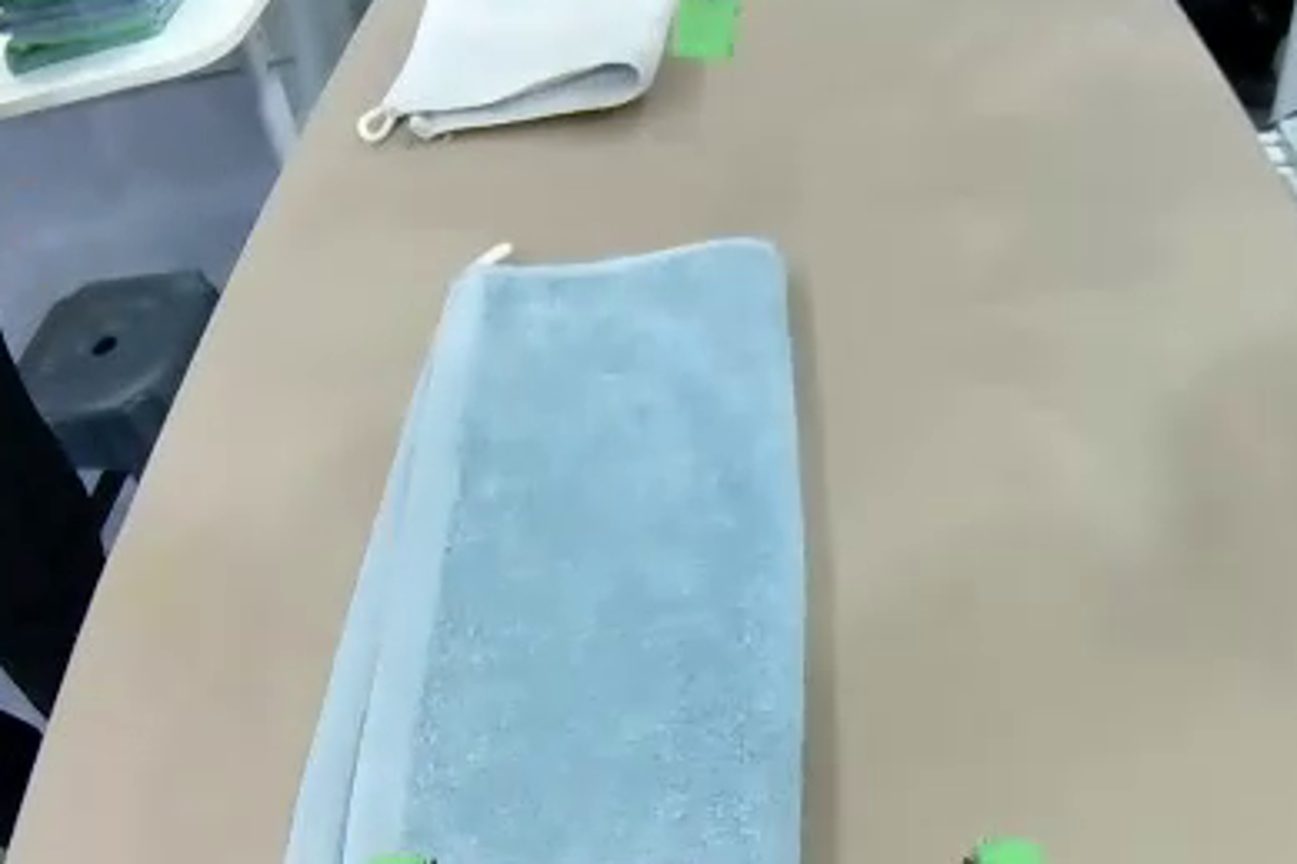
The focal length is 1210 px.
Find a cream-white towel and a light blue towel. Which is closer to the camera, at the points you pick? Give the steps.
Cream-white towel: pixel (525, 55), depth ≈ 71.8 cm
Light blue towel: pixel (595, 568), depth ≈ 47.6 cm
Depths: 47.6 < 71.8
Closer: light blue towel
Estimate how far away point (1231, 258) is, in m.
0.570
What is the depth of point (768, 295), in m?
0.568
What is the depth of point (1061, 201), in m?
0.607
